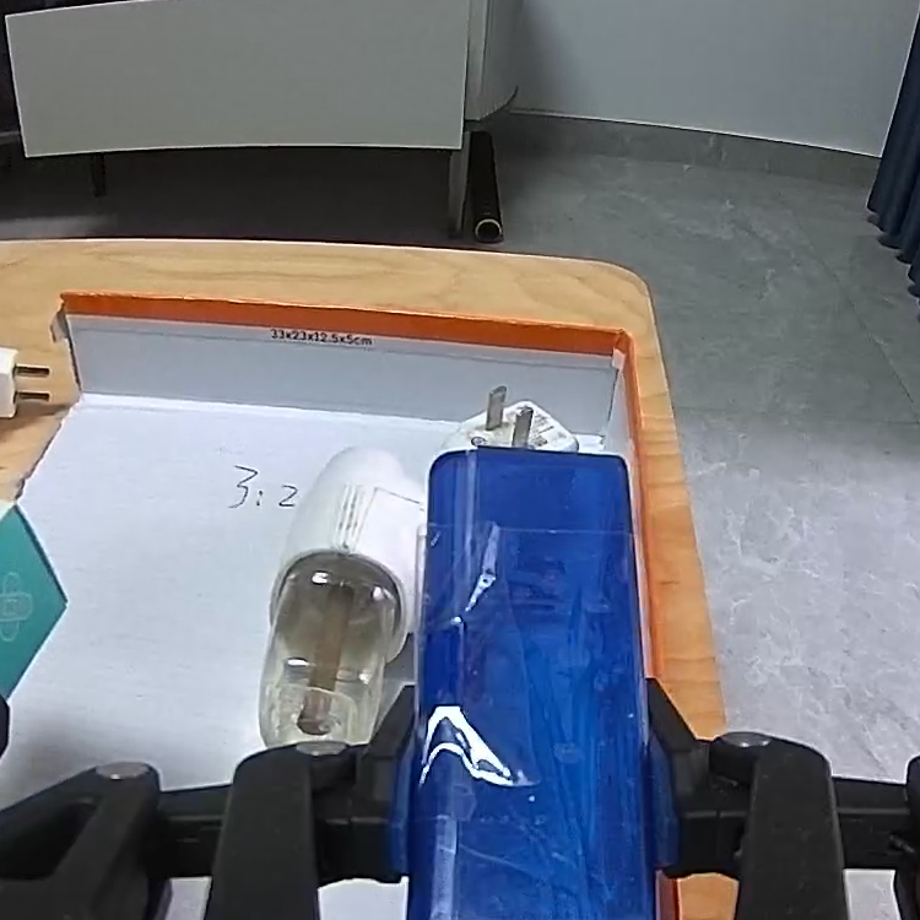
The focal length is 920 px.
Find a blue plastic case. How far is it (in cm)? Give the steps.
Position in the image: (531, 670)
Opposite edges: (417, 702), (645, 702)
Size in the image = 645 - 417 = 228 px
True size ~ 2.9 cm
Distance from the camera = focal length * true size / size in the image = 920 * 2.9 / 228 = 11.7 cm
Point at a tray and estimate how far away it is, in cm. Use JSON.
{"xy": [347, 326], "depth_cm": 34.1}
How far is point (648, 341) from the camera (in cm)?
43.3
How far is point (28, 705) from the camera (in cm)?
24.7
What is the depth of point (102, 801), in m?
0.08
